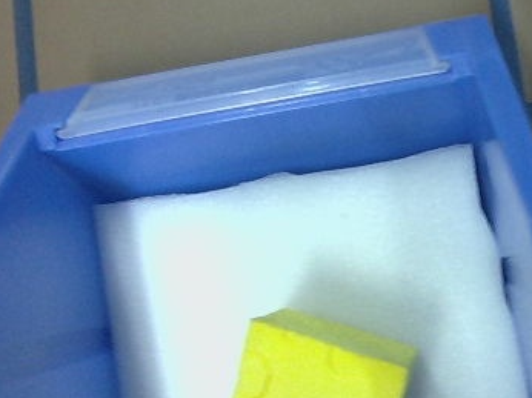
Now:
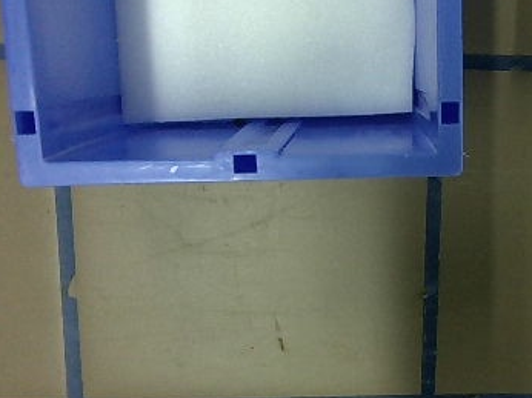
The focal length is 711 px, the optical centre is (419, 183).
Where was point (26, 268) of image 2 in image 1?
out of view
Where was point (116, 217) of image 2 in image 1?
out of view
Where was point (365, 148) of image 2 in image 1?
out of view
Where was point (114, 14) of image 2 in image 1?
out of view
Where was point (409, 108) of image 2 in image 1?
out of view
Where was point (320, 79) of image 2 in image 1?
out of view
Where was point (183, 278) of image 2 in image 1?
out of view
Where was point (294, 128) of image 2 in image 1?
out of view
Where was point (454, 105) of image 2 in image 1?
out of view
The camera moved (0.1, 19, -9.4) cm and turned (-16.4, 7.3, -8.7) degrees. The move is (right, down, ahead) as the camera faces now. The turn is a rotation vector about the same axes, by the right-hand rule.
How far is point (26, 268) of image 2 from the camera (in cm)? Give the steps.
Match in image 1: out of view, so can't triangulate
Estimated depth ≈ 47.3 cm
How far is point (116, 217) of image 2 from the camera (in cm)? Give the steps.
Match in image 1: out of view, so can't triangulate
Estimated depth ≈ 47.1 cm
